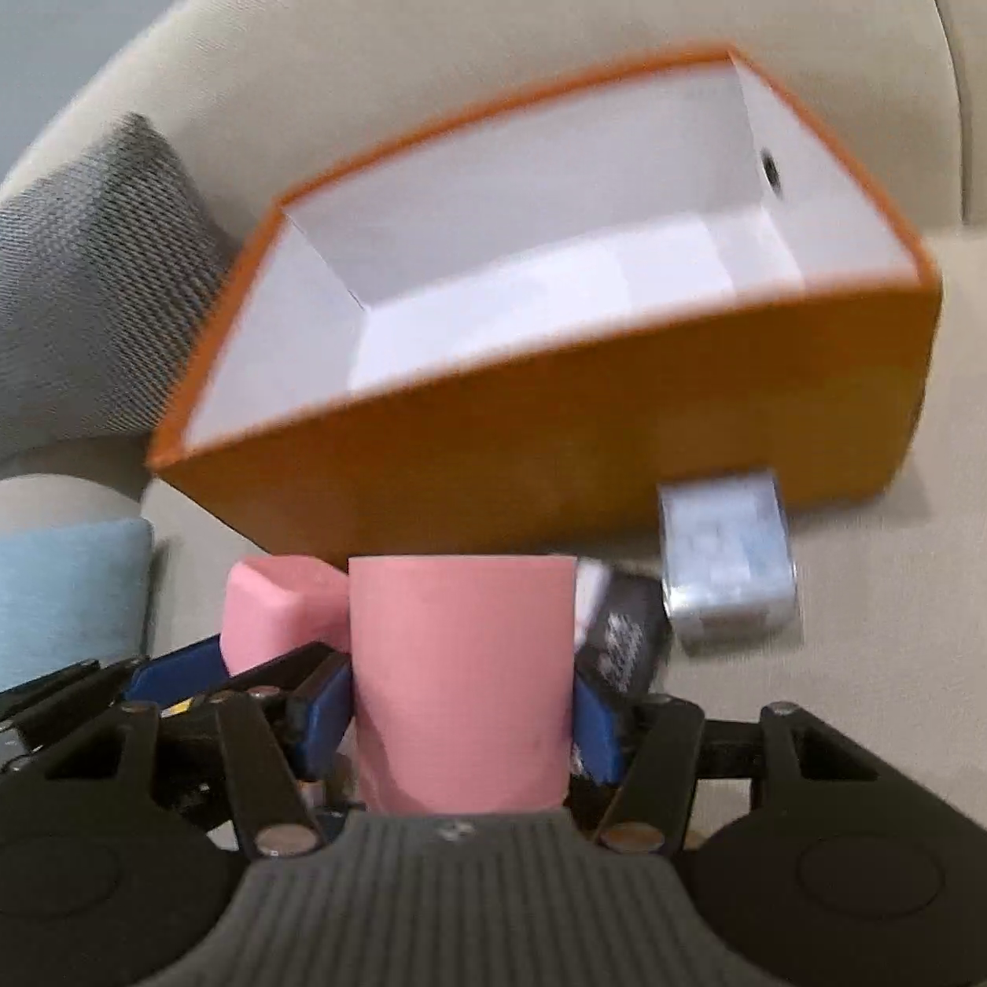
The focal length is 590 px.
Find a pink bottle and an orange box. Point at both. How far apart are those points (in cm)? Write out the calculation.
Pink bottle: pixel (461, 644), depth: about 10.9 cm
Orange box: pixel (583, 292), depth: about 31.6 cm
Offset across the image: about 17.2 cm
Depth offset = 31.6 - 10.9 = 20.7 cm
Straight-line distance = sqrt(offset across the image^2 + depth offset^2) = sqrt(17.2^2 + 20.7^2) = 26.9 cm
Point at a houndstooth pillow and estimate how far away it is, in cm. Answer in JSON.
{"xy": [59, 321], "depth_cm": 30.6}
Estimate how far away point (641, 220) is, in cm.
30.4
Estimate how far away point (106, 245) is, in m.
0.269
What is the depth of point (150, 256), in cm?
28.8
